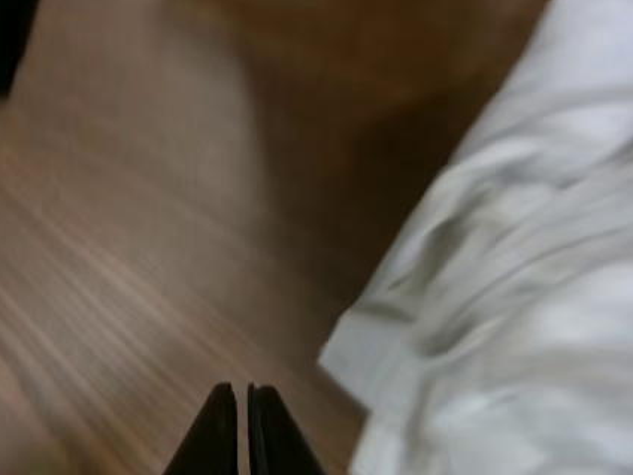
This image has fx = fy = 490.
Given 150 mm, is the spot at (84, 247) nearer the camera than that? Nope
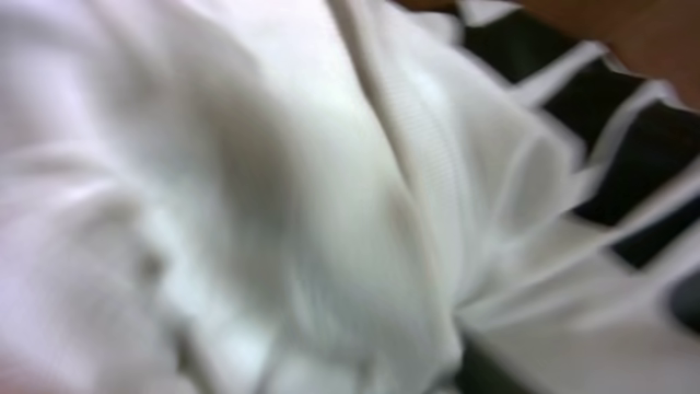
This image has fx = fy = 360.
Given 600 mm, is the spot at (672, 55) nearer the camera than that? Yep
